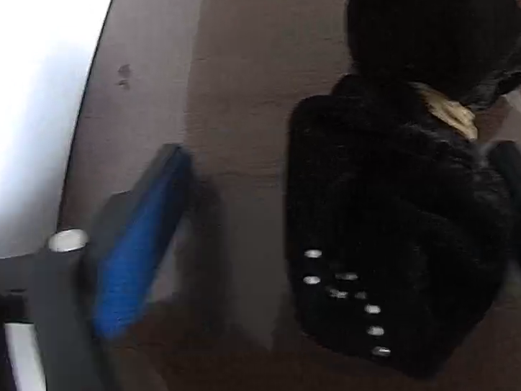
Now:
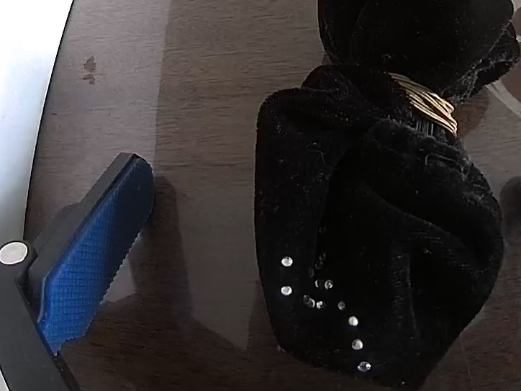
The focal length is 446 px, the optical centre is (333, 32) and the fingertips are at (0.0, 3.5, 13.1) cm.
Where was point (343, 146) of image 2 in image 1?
[365, 149]
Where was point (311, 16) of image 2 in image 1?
[339, 28]
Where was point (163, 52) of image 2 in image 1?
[196, 60]
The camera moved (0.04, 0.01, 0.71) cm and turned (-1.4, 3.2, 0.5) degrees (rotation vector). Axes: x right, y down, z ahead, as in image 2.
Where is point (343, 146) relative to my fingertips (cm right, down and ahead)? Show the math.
Same point in image 1: (365, 149)
Lens distortion: small
Without the rotation = (365, 149) rotated by (1.4, -3.2, -0.5) degrees = (341, 137)
Disparity in y = 137 − 146 = -9 px, too small to triangulate
Depth ≈ 7.9 cm
Right of the camera = (x − centre x) × depth ÷ focal length = (343 − 333) × 7.9 ÷ 446 = 0.2 cm
Down from the camera = (y − centre y) × depth ÷ focal length = (146 − 32) × 7.9 ÷ 446 = 2.0 cm
Offset = (right, down, depth) − fingertips = (0.2, 2.0, 7.9) − (0.0, 3.5, 13.1) = (0.2, -1.5, -5.2) cm
Would closing now pinch that exact spot? no
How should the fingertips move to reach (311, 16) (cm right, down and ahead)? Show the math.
Same point in image 1: (339, 28)
Lens distortion: small
Without the rotation = (339, 28) rotated by (1.4, -3.2, -0.5) degrees = (314, 17)
Disparity in x = 314 − 311 = 3 px, too small to triangulate
Depth ≈ 14.5 cm
Right of the camera = (x − centre x) × depth ÷ focal length = (311 − 333) × 14.5 ÷ 446 = -0.7 cm
Down from the camera = (y − centre y) × depth ÷ focal length = (16 − 32) × 14.5 ÷ 446 = -0.5 cm
Offset = (right, down, depth) − fingertips = (-0.7, -0.5, 14.5) − (0.0, 3.5, 13.1) = (-0.7, -4.0, 1.4) cm
Would closing now pinch that exact spot? no
